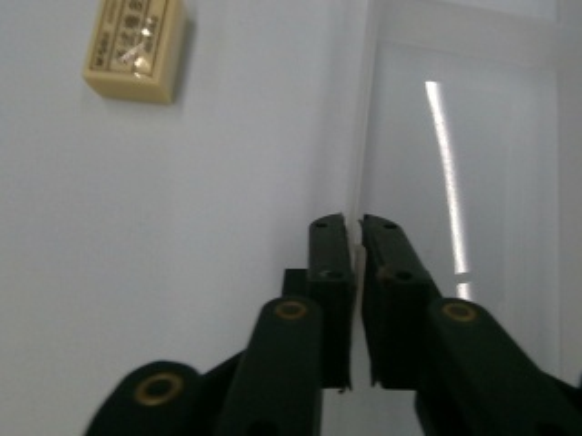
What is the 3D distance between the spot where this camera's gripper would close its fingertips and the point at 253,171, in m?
0.04

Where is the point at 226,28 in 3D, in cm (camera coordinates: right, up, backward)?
(-2.1, 6.3, -13.2)

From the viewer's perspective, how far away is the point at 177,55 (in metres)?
0.12

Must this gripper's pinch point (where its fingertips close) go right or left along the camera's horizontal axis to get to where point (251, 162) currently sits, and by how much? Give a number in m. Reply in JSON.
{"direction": "left", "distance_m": 0.027}

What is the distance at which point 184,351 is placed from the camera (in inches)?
4.36

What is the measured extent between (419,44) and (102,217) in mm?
115

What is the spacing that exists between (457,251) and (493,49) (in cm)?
7.2

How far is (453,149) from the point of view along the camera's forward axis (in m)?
0.12

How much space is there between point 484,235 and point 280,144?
69mm

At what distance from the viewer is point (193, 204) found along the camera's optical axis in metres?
0.12

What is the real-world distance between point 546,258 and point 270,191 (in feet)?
0.29

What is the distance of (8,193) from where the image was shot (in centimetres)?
12.0

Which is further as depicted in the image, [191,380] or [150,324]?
[150,324]

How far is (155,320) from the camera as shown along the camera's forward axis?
0.11m

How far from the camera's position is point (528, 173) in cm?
12.2

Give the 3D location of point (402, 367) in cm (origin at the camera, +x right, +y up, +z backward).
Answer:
(1.9, -2.5, -6.5)

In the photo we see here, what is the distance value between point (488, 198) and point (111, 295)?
0.12 m

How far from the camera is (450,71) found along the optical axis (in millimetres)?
129

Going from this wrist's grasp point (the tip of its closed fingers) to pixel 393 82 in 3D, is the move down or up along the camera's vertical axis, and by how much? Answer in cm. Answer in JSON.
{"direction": "up", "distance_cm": 5.1}

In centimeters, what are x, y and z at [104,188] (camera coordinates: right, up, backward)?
(-5.5, 0.9, -12.0)

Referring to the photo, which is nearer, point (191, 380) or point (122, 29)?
point (191, 380)

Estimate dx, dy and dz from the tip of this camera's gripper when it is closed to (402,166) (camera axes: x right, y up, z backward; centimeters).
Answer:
(2.0, 2.3, -1.1)

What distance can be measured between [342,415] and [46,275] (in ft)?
0.30

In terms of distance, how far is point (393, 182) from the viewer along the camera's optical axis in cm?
12.1

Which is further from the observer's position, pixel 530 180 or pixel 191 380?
pixel 530 180
